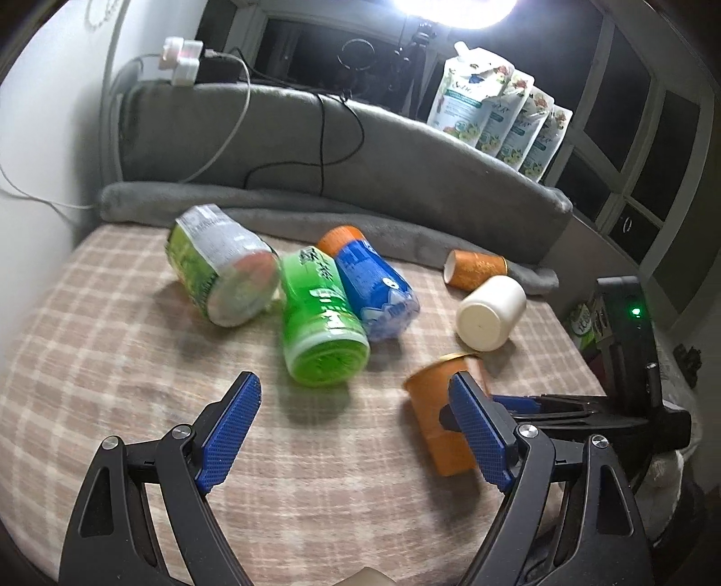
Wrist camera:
- Should I advise someone starting from the green bottle at pixel (326, 346) to search to the left in the image for the cup? Answer in JSON.
- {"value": "no"}
- In 'the green bottle at pixel (326, 346) is ___ the camera than the cup', which phrase, farther from or closer to, would make the sentence right? Answer in JSON.
- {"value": "closer to"}
- To grab the cup from the side while staying clear of the green bottle at pixel (326, 346), approach from its left or right side, camera's view? Answer in JSON.
- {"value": "right"}
- If the cup were picked up and set down right beside the green bottle at pixel (326, 346), would it have moved mostly away from the camera or toward the camera? Answer in JSON.
- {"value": "toward the camera"}
